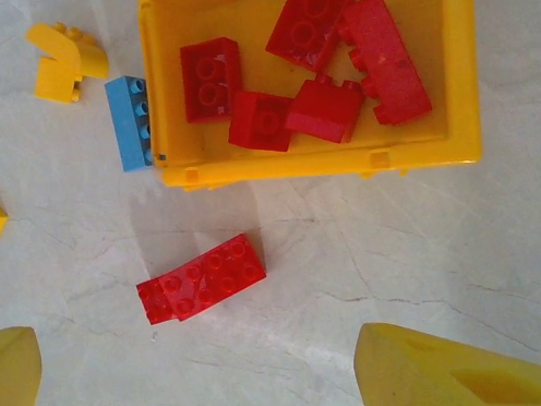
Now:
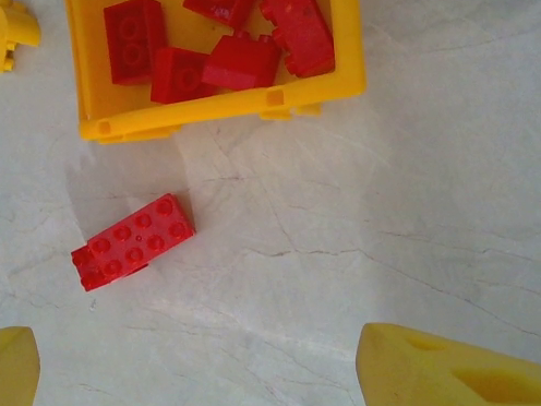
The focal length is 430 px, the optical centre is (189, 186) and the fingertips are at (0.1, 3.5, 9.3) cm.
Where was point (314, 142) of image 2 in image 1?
[397, 189]
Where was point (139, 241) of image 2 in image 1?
[211, 281]
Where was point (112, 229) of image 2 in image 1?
[185, 268]
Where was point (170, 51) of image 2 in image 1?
[253, 96]
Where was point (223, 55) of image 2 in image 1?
[308, 101]
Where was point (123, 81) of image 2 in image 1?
[198, 120]
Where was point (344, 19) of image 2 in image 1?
[460, 83]
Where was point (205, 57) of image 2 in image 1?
[288, 101]
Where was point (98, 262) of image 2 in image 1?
[168, 299]
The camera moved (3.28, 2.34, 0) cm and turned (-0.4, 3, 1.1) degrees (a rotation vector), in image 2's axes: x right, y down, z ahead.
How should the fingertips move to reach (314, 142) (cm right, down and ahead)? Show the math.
Same point in image 1: (397, 189)
Lens distortion: small
Corrected for the turn = (397, 189) rotated by (0.4, -3, -1.1) degrees = (370, 182)
Disparity in x = 370 - 314 = 56 px
Pixels from centre = 370 - 189 = 181 px
Depth = (focal length × move right - pixels from centre × move ahead) / disparity = (430 × 3.28 - 181 × 0) / 56 = (1410.4 - 0) / 56 = 1410.4 / 56 = 25.2 cm
Right of the camera = (x - centre x) × depth / focal length = (314 - 189) × 25.2 / 430 = 7.3 cm
Down from the camera = (y - centre y) × depth / focal length = (142 - 186) × 25.2 / 430 = -2.6 cm
Offset = (right, down, depth) - fingertips = (7.3, -2.6, 25.2) - (0.1, 3.5, 9.3) = (7.2, -6.1, 15.9) cm
Would closing now pinch that exact spot? no
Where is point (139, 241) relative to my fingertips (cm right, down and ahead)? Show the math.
Same point in image 1: (211, 281)
Lens distortion: small
Corrected for the turn = (211, 281) rotated by (0.4, -3, -1.1) degrees = (190, 278)
Disparity in x = 190 - 139 = 51 px
Pixels from centre = 190 - 189 = 1 px
Depth = (focal length × move right - pixels from centre × move ahead) / disparity = (430 × 3.28 - 1 × 0) / 51 = (1410.4 - 0) / 51 = 1410.4 / 51 = 27.7 cm
Right of the camera = (x - centre x) × depth / focal length = (139 - 189) × 27.7 / 430 = -3.2 cm
Down from the camera = (y - centre y) × depth / focal length = (241 - 186) × 27.7 / 430 = 3.5 cm
Offset = (right, down, depth) - fingertips = (-3.2, 3.5, 27.7) - (0.1, 3.5, 9.3) = (-3.3, 0.0, 18.4) cm
Would closing now pinch that exact spot? no
